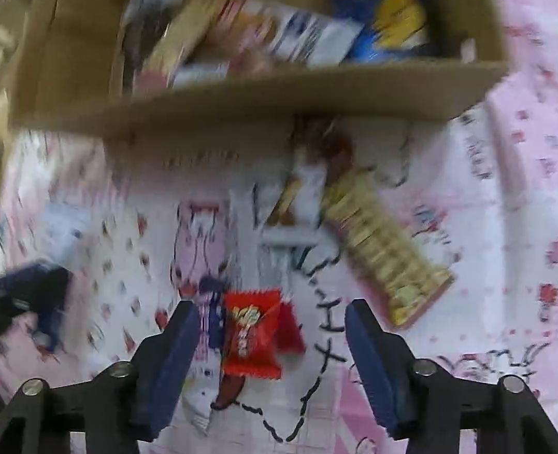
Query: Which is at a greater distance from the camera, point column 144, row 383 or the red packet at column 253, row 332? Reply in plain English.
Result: Farther: the red packet at column 253, row 332
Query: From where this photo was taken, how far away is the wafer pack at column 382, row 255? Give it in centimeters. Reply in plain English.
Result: Maybe 15.0 centimeters.
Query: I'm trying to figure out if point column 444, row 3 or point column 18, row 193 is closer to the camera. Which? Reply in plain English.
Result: Point column 444, row 3 sits closer.
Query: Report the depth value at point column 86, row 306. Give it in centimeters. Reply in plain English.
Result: It's roughly 20.4 centimeters from the lens.
